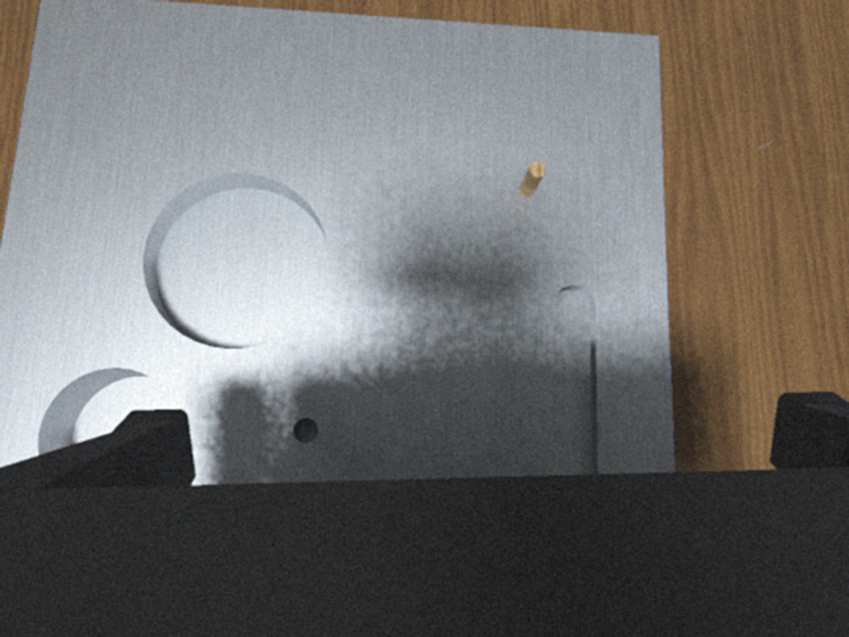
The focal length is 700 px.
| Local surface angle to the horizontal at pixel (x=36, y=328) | 0 deg |
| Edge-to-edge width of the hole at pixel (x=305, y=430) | 0.6 cm |
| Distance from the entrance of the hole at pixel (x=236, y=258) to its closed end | 1.0 cm |
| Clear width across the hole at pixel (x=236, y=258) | 4.6 cm |
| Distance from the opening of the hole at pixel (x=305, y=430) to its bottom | 1.2 cm |
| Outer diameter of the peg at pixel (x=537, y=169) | 0.4 cm |
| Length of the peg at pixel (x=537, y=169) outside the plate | 1.3 cm |
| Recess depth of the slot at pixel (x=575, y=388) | 0.5 cm |
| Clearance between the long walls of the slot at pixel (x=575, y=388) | 1.1 cm |
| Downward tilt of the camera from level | 78 deg |
